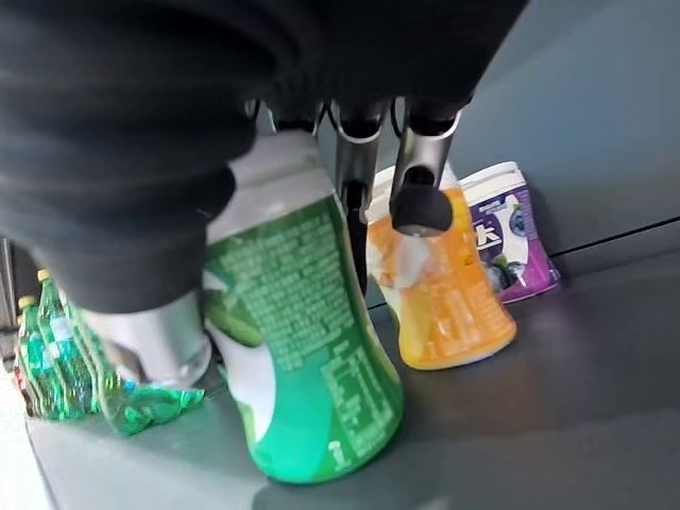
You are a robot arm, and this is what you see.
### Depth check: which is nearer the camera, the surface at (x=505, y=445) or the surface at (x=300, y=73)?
the surface at (x=300, y=73)

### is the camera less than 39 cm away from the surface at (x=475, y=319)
yes

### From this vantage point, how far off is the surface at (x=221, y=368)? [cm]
~9.5 cm

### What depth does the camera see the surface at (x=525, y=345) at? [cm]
~16.1 cm

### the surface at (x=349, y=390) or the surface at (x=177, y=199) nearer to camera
the surface at (x=177, y=199)

